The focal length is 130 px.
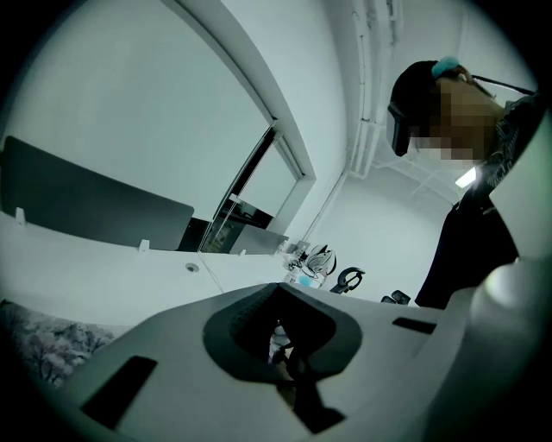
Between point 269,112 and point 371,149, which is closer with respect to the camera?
point 269,112

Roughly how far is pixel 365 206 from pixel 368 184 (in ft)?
1.70

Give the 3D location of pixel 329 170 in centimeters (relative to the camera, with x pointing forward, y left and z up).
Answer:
(171.0, -75.9, 71.4)

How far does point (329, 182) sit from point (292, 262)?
1424 millimetres

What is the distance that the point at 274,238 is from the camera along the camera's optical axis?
120.9 cm

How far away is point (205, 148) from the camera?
1.888 feet

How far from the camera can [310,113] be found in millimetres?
804

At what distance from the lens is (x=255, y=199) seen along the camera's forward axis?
1167 millimetres

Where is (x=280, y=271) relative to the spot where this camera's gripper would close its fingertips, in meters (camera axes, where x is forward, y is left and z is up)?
(1.010, -0.038, -0.402)

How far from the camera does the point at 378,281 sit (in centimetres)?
199.9

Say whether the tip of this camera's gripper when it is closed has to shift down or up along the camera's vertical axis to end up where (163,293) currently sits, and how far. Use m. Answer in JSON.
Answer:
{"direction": "down", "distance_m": 0.199}

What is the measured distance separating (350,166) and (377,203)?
3.078 ft

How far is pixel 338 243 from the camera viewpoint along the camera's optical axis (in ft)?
8.05

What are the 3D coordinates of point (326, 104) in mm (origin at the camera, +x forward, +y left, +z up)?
(880, -449, 1032)

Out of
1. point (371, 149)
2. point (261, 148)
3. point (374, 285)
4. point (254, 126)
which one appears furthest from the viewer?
point (374, 285)

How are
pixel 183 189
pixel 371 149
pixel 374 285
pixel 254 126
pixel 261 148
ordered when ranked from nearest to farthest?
pixel 183 189
pixel 254 126
pixel 261 148
pixel 371 149
pixel 374 285

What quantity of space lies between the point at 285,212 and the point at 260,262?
2.398ft

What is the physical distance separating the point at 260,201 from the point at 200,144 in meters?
0.76

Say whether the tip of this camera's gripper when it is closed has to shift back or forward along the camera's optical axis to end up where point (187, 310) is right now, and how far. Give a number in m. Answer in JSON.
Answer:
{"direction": "back", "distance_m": 0.054}

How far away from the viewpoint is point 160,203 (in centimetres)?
39.3

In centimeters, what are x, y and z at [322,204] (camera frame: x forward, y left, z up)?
(235.4, -87.2, 31.0)

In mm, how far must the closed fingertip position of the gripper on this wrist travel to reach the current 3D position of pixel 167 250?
679

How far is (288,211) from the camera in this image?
5.141 ft

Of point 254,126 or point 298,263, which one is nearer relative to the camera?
point 254,126

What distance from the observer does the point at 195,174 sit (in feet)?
1.99

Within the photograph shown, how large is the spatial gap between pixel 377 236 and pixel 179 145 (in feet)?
9.99

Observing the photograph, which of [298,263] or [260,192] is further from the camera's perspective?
[298,263]
